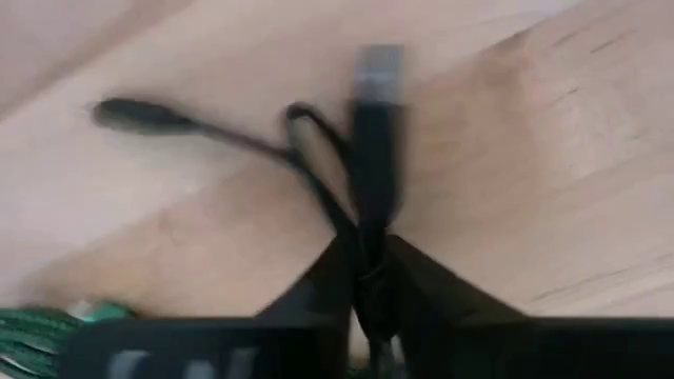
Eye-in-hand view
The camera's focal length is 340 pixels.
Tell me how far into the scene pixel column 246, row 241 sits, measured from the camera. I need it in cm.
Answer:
11.6cm.
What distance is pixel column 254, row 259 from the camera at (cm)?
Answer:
11.8cm.
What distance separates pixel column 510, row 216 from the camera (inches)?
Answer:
4.3in.
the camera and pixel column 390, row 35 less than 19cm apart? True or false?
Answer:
True.
